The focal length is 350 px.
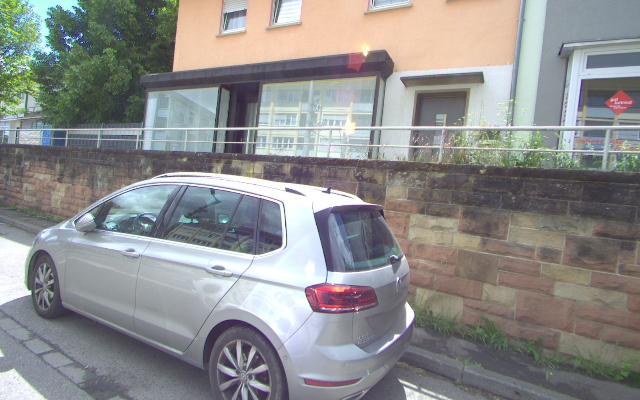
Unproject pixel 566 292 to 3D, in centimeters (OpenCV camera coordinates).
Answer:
(244, 88, 350)

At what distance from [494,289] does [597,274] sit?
0.92 metres

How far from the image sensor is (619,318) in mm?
3267

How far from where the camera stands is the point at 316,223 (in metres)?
2.34

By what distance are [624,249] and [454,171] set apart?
168 centimetres

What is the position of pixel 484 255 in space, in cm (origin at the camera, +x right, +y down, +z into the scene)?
(180, 59, 386)

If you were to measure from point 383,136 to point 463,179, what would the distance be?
4817 mm

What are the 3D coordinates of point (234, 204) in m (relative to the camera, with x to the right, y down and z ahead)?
(-0.61, 0.03, 2.48)

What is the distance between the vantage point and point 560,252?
11.6 feet

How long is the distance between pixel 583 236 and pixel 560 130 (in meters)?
1.07

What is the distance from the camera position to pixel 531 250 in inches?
143

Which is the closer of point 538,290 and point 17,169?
point 538,290

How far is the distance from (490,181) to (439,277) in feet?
3.90

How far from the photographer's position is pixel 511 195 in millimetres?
3769

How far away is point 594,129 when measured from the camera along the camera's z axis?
3.53 m

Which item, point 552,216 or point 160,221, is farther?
point 552,216

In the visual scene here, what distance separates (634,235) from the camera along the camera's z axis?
3.25 m

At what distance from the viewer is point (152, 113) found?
39.1 ft

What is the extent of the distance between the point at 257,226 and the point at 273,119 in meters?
8.00

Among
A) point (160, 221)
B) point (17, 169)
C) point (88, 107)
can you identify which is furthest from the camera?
point (88, 107)

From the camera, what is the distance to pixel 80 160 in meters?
8.28

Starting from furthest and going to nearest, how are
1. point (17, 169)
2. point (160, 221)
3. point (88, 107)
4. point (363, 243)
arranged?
point (88, 107) > point (17, 169) > point (160, 221) > point (363, 243)
